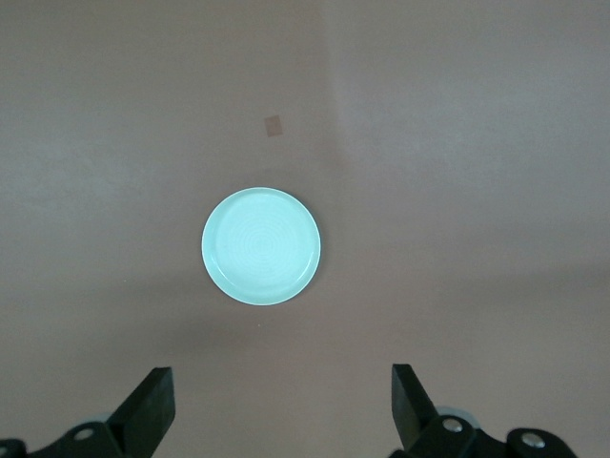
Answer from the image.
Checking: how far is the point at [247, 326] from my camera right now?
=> 60.2 cm
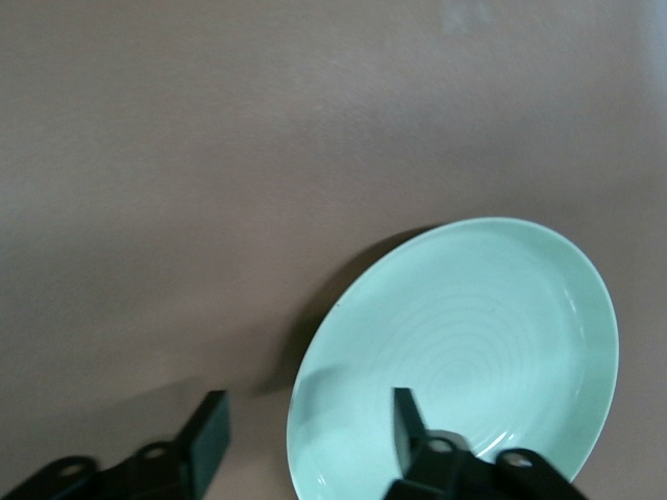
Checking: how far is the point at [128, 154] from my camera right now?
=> 14.5 cm
